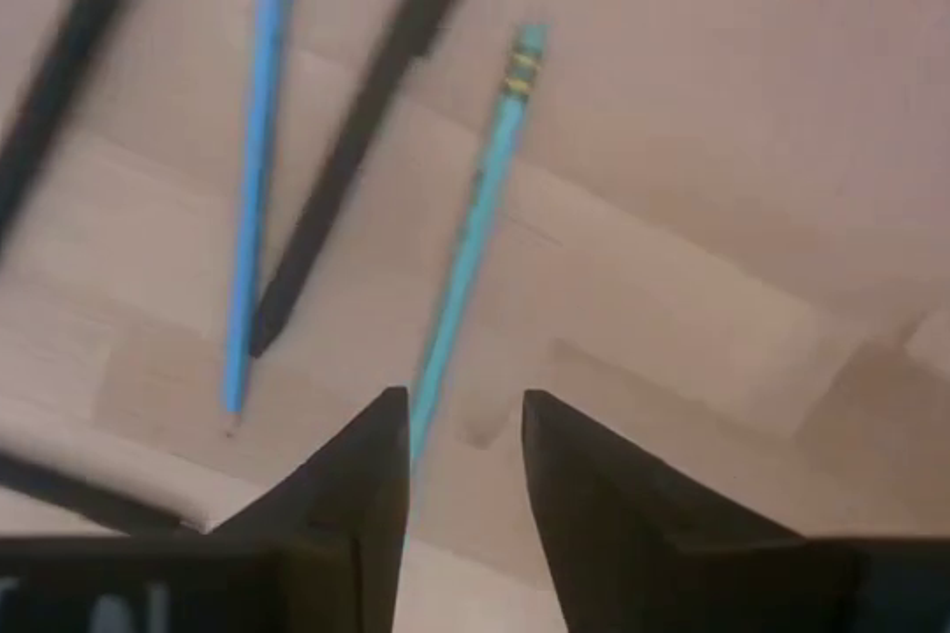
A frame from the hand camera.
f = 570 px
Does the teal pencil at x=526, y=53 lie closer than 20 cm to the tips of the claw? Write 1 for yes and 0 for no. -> 1
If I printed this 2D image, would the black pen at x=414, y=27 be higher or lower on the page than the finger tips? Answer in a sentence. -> In the 2D image, the black pen at x=414, y=27 appears higher than the finger tips.
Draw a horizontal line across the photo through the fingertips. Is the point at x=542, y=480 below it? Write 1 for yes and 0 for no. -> 1.
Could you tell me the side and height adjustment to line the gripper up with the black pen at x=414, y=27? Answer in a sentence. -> Move 1.3 cm left and 7.4 cm up.
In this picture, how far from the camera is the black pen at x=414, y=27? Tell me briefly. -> About 15.4 cm.
